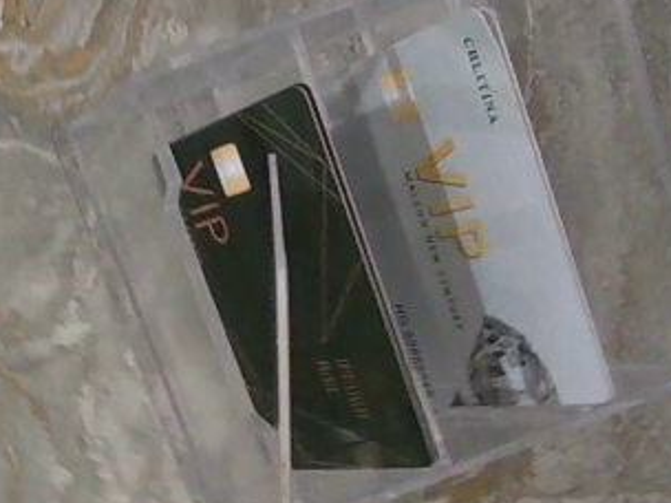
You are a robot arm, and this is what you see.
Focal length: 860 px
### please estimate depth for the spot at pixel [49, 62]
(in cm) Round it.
approximately 21 cm

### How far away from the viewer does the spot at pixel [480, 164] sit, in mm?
approximately 182 mm

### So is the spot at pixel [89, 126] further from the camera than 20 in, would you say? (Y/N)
N

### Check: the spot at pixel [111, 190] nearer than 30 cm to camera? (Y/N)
Y

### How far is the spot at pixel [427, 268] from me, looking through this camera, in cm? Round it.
approximately 20 cm

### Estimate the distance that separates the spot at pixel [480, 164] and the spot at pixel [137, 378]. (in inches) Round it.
approximately 4 in

